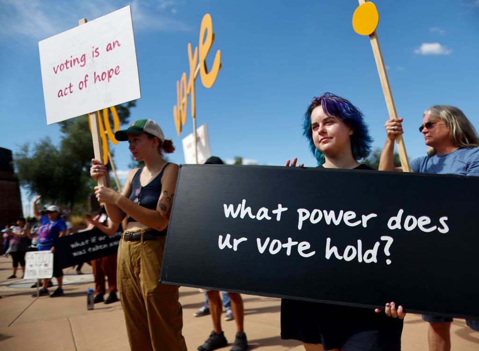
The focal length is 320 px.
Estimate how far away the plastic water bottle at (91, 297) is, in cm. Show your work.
Edge pixels: (90, 288), (90, 310)
Physical size ≈ 33.8 cm
Apparent size = 310 − 288 = 22 px
Depth = focal length × physical size / apparent size = 320 × 33.8 / 22 = 491.6 cm
